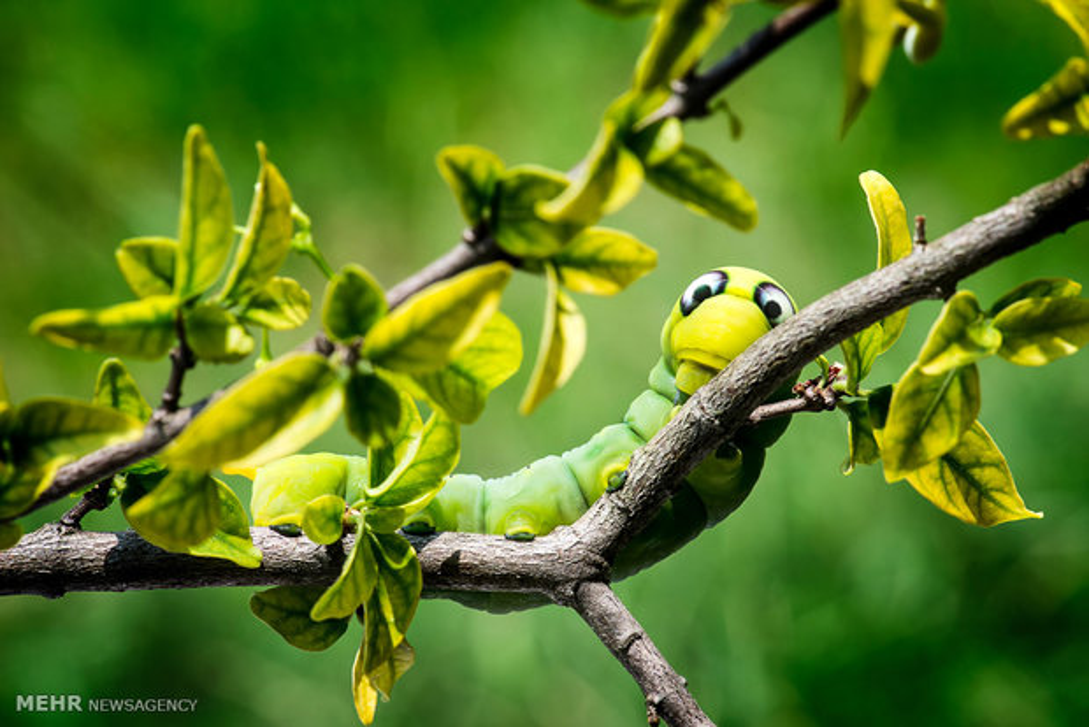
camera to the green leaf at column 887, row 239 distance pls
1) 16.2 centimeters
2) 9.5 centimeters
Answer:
1) 16.2 centimeters
